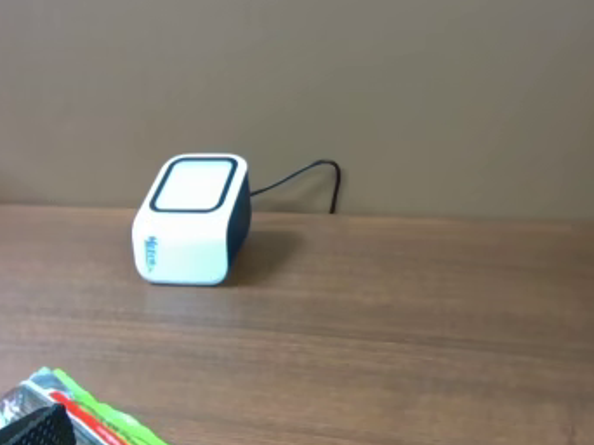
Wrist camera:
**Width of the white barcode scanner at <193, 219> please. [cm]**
10.5

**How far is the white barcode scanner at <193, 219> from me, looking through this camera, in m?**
0.497

